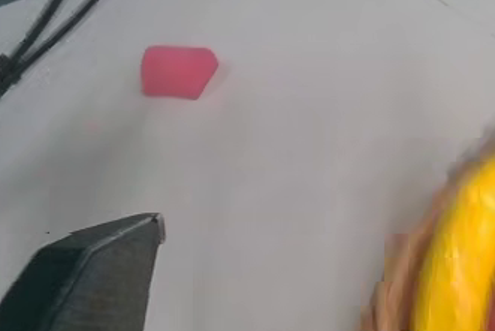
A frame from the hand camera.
Camera distance of the pink block? -> Around 0.450 m
To grasp the pink block, what opening width is needed? -> Around 0.054 m
